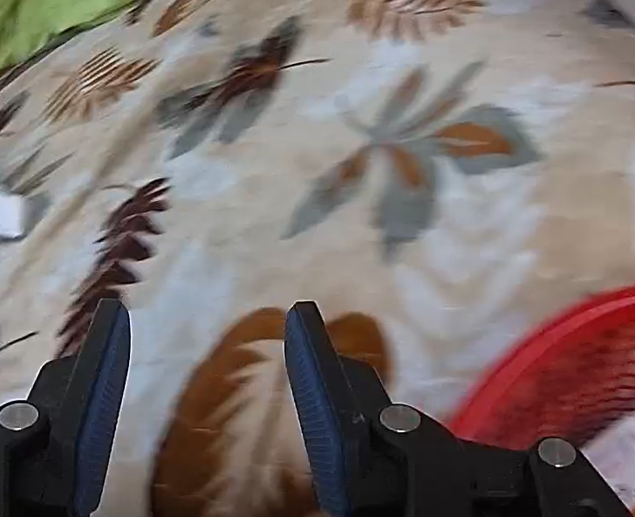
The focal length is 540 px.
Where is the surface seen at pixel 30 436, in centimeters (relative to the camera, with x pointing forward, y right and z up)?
(7.0, -4.2, -2.9)

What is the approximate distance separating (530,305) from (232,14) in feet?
1.336

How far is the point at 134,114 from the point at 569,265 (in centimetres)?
35.8

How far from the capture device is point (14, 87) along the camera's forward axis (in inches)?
23.14

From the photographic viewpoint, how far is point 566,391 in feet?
0.743

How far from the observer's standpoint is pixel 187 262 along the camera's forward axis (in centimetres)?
31.6

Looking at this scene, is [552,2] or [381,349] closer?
[381,349]

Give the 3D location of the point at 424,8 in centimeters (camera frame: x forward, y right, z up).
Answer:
(42.7, 10.1, 21.1)

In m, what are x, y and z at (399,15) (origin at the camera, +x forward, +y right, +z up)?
(0.431, 0.079, 0.207)

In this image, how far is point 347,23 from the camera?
447mm

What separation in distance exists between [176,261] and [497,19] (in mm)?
306

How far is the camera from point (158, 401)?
264 millimetres

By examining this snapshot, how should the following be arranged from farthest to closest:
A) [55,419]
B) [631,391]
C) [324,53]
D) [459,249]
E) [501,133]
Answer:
[324,53] > [501,133] > [459,249] > [631,391] > [55,419]

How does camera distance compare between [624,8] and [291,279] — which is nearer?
[291,279]

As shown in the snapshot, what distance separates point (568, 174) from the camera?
0.277 metres

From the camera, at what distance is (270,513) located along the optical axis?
0.238 meters

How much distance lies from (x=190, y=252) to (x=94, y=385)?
23.7 cm

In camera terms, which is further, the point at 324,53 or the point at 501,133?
the point at 324,53

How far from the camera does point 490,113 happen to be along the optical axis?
32.1 centimetres

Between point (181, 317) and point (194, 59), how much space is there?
277mm

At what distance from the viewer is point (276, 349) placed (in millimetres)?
268

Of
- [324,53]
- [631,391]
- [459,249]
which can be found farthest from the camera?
[324,53]

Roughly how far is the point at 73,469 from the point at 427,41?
1.315 ft
